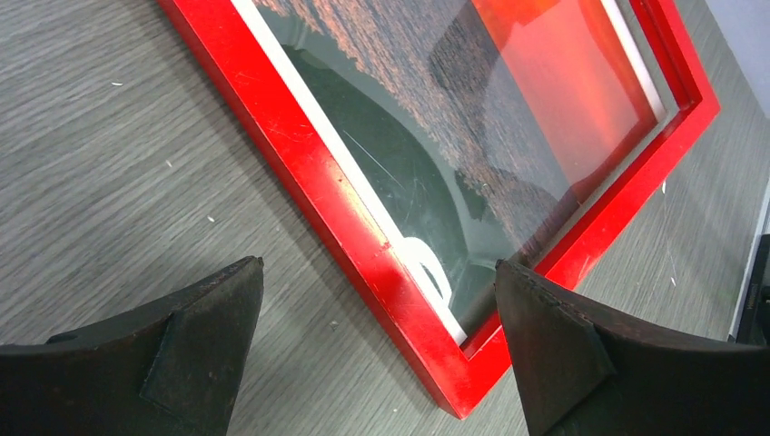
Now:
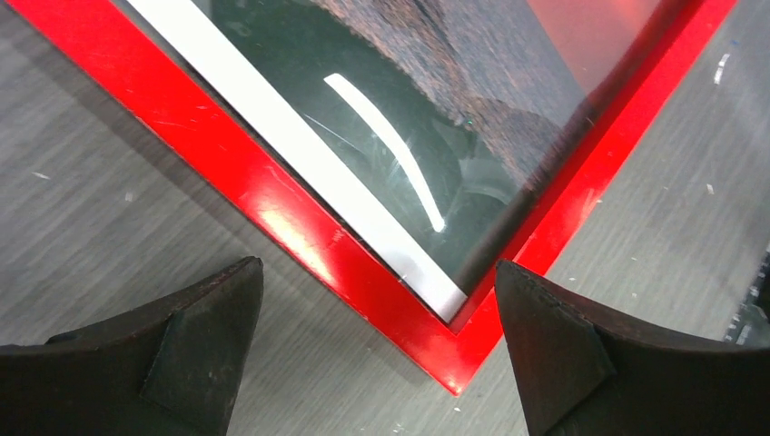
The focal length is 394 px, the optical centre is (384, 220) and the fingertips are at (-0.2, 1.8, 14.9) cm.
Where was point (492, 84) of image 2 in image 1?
[499, 163]
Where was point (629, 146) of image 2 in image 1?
[618, 229]
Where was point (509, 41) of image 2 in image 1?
[515, 134]
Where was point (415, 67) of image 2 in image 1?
[442, 138]
